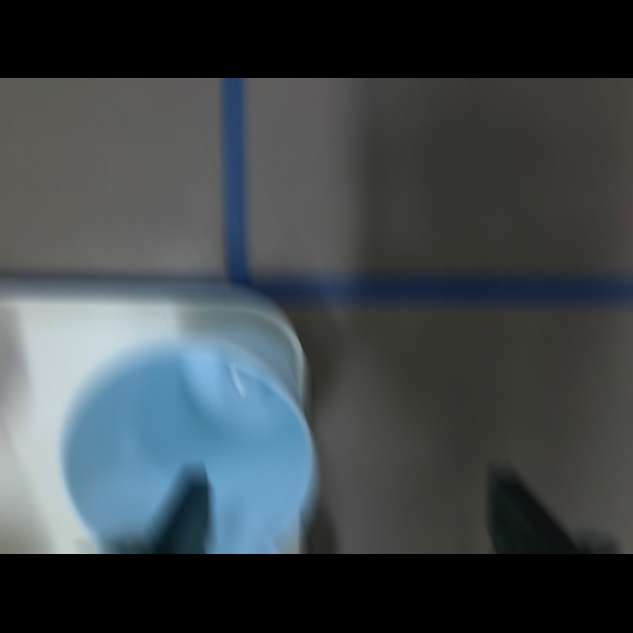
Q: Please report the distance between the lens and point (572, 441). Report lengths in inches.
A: Approx. 9.0 inches
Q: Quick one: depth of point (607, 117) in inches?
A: Approx. 7.9 inches
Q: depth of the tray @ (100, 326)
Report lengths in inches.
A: Approx. 8.4 inches
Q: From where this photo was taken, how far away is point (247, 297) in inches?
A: Approx. 8.4 inches
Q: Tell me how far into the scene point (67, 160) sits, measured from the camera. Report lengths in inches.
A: Approx. 7.9 inches
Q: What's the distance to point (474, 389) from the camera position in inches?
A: Approx. 8.8 inches
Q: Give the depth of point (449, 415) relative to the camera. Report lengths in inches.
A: Approx. 8.8 inches
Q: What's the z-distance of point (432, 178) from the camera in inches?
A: Approx. 8.1 inches
